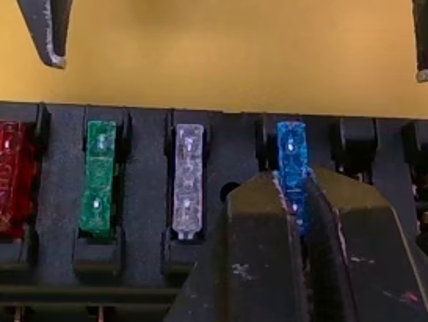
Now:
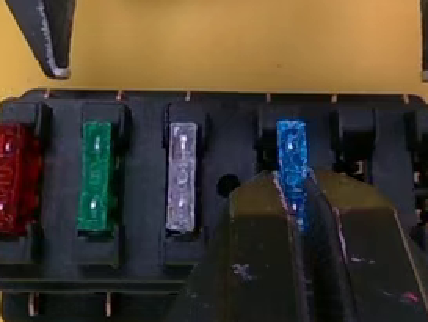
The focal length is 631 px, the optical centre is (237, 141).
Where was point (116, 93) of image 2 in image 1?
[116, 107]
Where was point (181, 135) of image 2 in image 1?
[187, 137]
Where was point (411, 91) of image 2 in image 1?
[408, 115]
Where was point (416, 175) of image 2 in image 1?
[414, 187]
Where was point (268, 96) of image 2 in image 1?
[270, 112]
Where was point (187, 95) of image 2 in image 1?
[189, 108]
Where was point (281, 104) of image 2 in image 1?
[285, 116]
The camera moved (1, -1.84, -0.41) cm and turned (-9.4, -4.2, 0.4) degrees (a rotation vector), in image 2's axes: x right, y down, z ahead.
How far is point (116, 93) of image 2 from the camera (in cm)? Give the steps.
In image 1: (116, 107)
Lens distortion: small
Corrected for the turn = (116, 107) rotated by (9.4, 4.2, -0.4) degrees = (161, 3)
Parallax in y = 3 - 93 = -90 px
Pixels from centre = 3 - 141 = -138 px
Depth = (focal length × move down - pixels from centre × move ahead) / parallax = (631 × (-1.84) - (-138) × (-0.41)) / (-90) = (-1161.04 - 56.58) / (-90) = -1217.62 / (-90) = 13.5 cm
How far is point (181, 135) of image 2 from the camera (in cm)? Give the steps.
In image 1: (187, 137)
Lens distortion: small
Corrected for the turn = (187, 137) rotated by (9.4, 4.2, -0.4) degrees = (233, 33)
Parallax in y = 33 - 135 = -102 px
Pixels from centre = 33 - 141 = -108 px
Depth = (focal length × move down - pixels from centre × move ahead) / parallax = (631 × (-1.84) - (-108) × (-0.41)) / (-102) = (-1161.04 - 44.28) / (-102) = -1205.32 / (-102) = 11.8 cm
